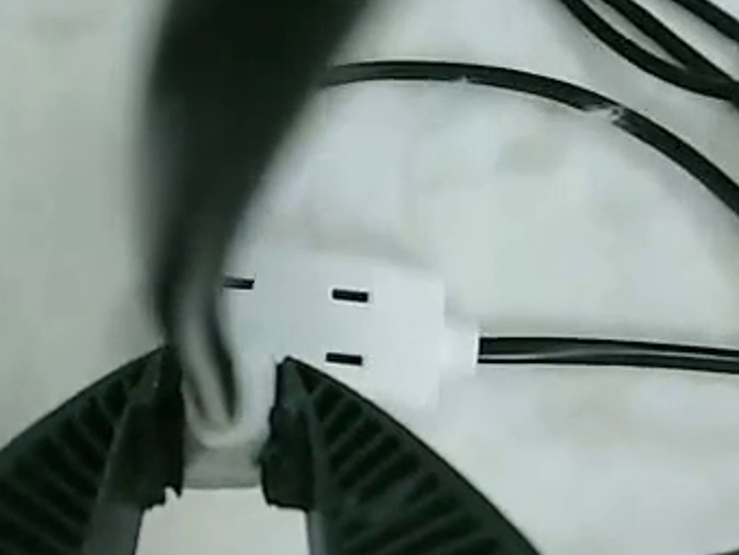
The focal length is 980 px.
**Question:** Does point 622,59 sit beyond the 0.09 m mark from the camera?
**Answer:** yes

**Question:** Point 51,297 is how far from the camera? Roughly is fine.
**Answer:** About 0.21 m.

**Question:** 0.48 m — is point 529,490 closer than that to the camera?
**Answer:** yes

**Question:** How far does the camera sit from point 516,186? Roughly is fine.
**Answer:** Depth: 0.22 m.

